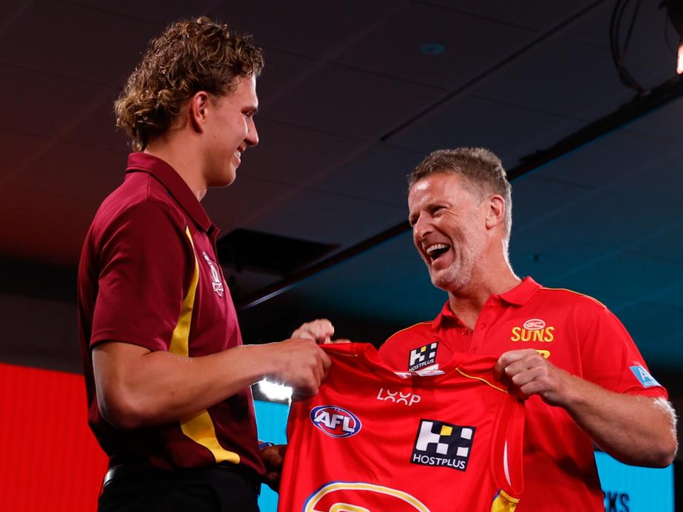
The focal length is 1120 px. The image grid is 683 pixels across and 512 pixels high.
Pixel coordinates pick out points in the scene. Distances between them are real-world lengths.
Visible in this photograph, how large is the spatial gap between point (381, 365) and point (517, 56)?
3162 millimetres

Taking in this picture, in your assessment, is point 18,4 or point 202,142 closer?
point 202,142

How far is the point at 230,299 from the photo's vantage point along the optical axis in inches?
82.6

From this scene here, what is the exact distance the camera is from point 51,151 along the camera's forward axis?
6.64 metres

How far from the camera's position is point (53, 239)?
8264 mm

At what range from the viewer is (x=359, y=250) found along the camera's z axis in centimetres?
762

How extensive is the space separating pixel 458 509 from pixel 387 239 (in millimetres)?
5055

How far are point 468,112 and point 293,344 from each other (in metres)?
4.07

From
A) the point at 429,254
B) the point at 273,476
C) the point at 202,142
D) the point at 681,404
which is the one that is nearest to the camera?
the point at 202,142

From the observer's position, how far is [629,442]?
2.28 metres

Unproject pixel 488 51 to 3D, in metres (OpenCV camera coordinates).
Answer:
(0.69, -0.97, 5.26)

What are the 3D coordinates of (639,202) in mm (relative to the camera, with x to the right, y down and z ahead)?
(1840, -329, 6858)

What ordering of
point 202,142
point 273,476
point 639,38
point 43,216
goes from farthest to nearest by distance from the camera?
point 43,216
point 639,38
point 273,476
point 202,142

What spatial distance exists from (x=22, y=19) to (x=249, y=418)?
371cm

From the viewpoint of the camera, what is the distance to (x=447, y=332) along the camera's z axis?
2859 mm

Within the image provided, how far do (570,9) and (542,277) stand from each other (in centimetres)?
381

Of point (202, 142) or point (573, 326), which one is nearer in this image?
point (202, 142)

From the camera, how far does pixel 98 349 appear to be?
1.74m

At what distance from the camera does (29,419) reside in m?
7.35

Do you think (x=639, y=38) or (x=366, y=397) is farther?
(x=639, y=38)

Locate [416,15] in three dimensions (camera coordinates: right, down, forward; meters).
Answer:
(0.33, -1.07, 4.99)

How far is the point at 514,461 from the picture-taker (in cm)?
228

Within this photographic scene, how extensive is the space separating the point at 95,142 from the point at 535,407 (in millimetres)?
4519
